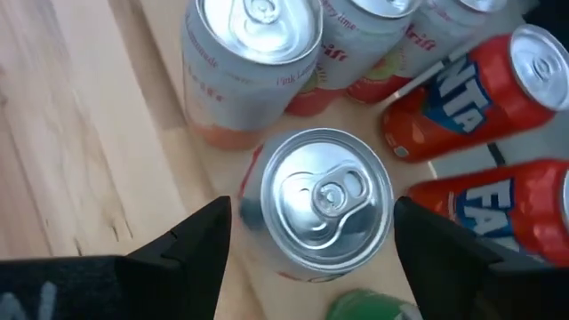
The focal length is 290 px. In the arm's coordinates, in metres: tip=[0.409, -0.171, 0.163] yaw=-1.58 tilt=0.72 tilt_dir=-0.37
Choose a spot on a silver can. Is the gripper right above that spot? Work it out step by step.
Silver can: pixel (324, 200)
Going straight down, the gripper lands at: (313, 210)
Offset right in the image ≈ 0.002 m
Offset up in the image ≈ 0.002 m
Image right, in the arm's axes = (cos(yaw), sin(yaw)) = (cos(-1.58), sin(-1.58)) = (-0.009, -1.000)
Image up, in the arm's axes = (-sin(yaw), cos(yaw)) = (1.000, -0.009)
Move = offset right · image right + offset up · image up = 0.002 · (-0.009, -1.000) + 0.002 · (1.000, -0.009) = (0.002, -0.002) m
Target = tip + move = (0.409, -0.171) + (0.002, -0.002) = (0.411, -0.173) m
Distance to move = √(0.002² + (-0.002)²) = 0.003 m
Lined up (within 0.02 m)? 0.003 < 0.02, so yes
